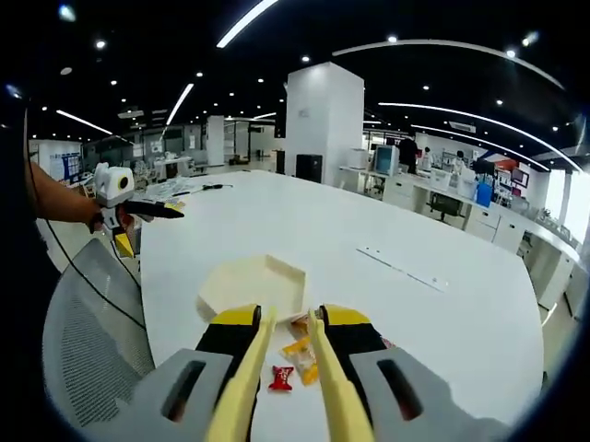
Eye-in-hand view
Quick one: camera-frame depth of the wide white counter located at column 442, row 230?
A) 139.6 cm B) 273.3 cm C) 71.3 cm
C)

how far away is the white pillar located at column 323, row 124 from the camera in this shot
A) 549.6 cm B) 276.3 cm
B)

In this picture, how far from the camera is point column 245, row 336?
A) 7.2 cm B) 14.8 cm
A)

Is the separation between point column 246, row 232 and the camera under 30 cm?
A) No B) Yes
A)

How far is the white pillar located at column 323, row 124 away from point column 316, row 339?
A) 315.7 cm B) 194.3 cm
A)

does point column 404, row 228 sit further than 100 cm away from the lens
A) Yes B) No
B)

